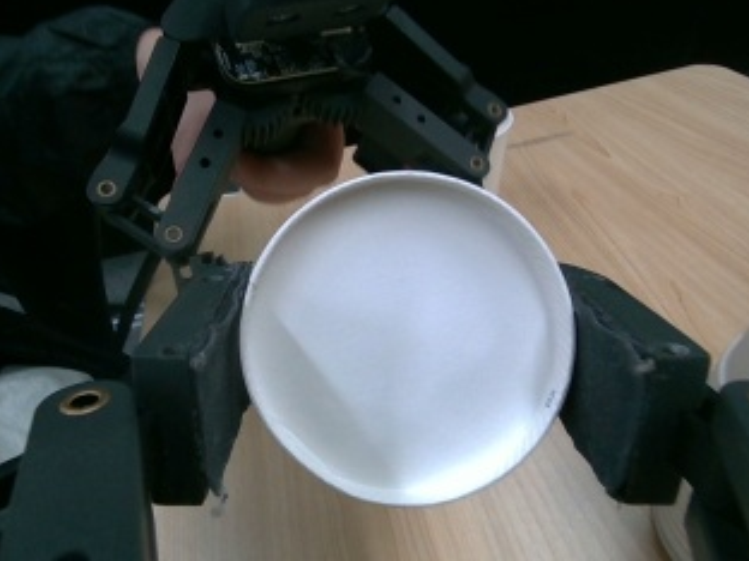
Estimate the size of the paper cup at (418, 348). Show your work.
Real span ~ 5.6 cm
Opposite edges: (290, 221), (525, 455)
Span in the image = sqrt((525 - 290)**2 + (455 - 221)**2) = 332 px
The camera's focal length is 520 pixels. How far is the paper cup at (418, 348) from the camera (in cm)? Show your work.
Depth = focal length * real span / span in the image = 520 * 5.6 / 332 = 8.8 cm
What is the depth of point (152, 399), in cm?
7.0
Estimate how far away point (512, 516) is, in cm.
24.2
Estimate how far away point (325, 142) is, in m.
0.21
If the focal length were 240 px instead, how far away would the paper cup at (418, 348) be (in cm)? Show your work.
Depth = focal length * real span / span in the image = 240 * 5.6 / 332 = 4.0 cm
